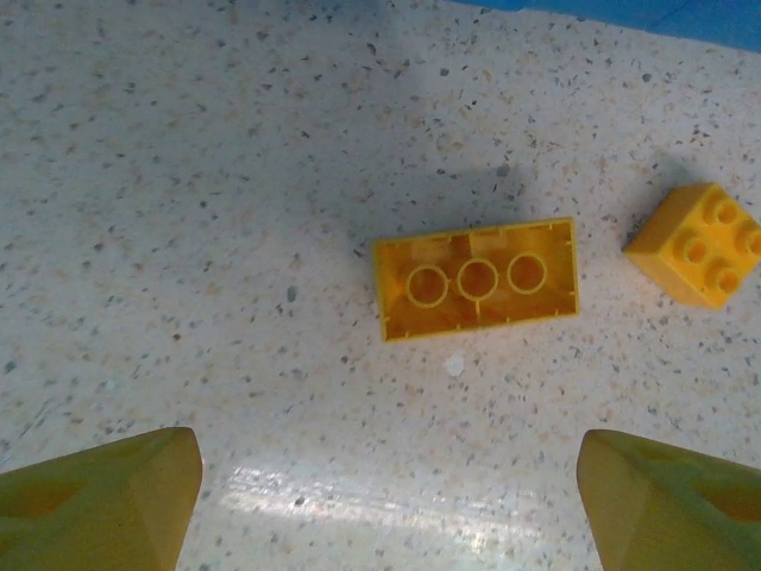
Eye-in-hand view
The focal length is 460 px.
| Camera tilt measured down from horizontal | 81 deg |
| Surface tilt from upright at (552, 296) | 80 deg |
